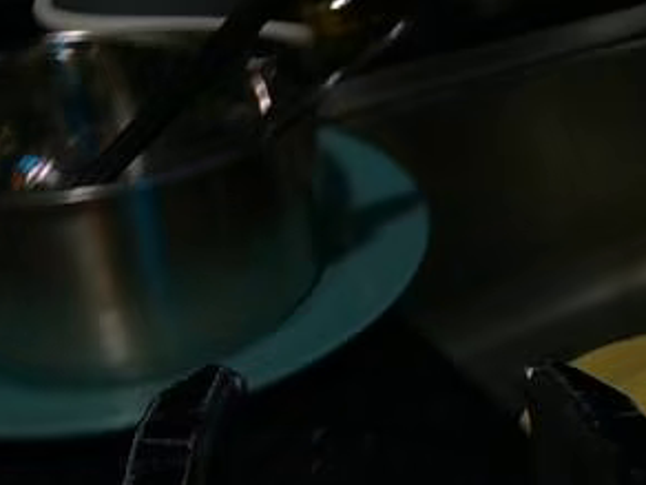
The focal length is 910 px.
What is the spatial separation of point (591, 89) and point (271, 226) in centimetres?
40.4

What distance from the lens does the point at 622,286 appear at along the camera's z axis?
66.0 cm

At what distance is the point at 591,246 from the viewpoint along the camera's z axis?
0.649 meters

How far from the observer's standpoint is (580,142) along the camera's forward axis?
0.610 metres

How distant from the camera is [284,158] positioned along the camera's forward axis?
0.835 ft

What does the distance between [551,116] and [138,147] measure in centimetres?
37.6

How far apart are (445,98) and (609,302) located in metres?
0.213

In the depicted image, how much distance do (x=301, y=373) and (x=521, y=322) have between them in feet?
1.327

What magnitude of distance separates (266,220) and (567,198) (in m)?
0.412

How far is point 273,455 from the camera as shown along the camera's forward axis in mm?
225

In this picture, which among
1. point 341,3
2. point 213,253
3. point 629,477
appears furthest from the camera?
point 341,3

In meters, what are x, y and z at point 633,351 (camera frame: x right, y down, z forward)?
(0.182, 0.063, 0.520)

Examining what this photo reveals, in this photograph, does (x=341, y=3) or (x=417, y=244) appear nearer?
(x=417, y=244)

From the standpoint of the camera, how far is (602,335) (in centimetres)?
62.8

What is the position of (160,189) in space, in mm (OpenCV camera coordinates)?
(-41, -14, 228)

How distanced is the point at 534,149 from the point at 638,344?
148 mm

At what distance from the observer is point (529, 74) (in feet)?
1.886

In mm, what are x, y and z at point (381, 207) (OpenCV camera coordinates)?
(21, -13, 316)

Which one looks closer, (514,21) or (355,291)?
(355,291)

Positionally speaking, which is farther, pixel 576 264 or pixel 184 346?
pixel 576 264

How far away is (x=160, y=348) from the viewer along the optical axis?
0.250 m

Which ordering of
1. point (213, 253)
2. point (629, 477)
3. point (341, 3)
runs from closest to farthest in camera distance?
1. point (629, 477)
2. point (213, 253)
3. point (341, 3)

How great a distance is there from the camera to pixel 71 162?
0.324m
